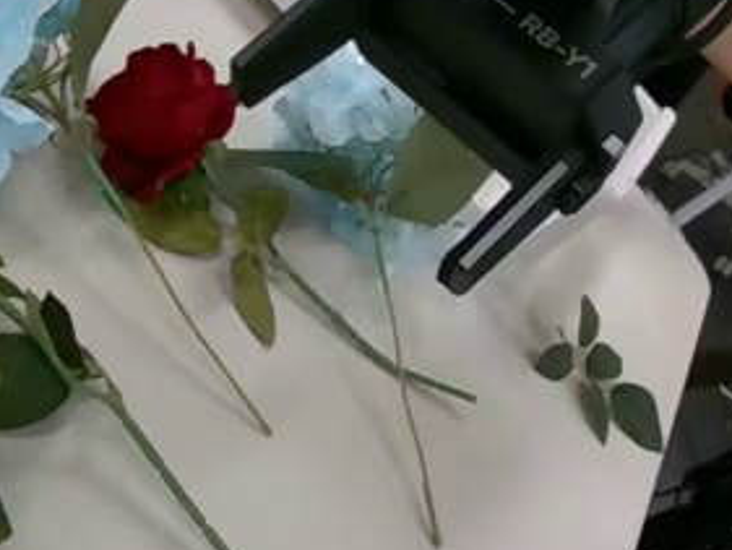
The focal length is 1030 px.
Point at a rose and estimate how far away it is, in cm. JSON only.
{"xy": [160, 115], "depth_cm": 54.7}
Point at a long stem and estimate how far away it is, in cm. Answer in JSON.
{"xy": [110, 196], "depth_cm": 55.1}
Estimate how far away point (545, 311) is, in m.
0.838
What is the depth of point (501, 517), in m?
0.656
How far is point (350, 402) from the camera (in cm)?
61.8
